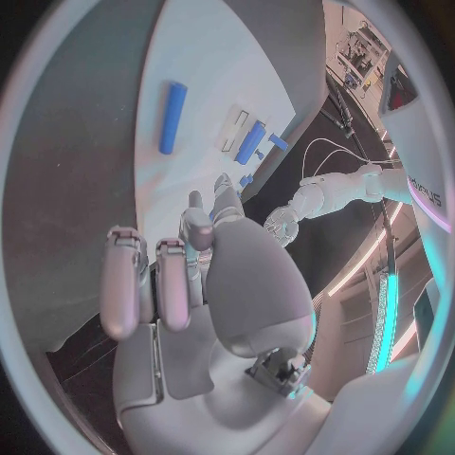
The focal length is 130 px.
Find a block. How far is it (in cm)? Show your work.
Position in the image: (250, 142)
Edges: (238, 162), (263, 123)
Apparent size = √((263 - 238)² + (162 - 123)²) = 46 px
Real size ≈ 6.5 cm
Depth = focal length × real size / apparent size = 130 × 6.5 / 46 = 18.4 cm
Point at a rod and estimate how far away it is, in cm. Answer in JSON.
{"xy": [172, 116], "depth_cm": 7.9}
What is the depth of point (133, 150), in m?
0.091
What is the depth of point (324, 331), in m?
1.456
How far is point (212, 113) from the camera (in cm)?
12.1
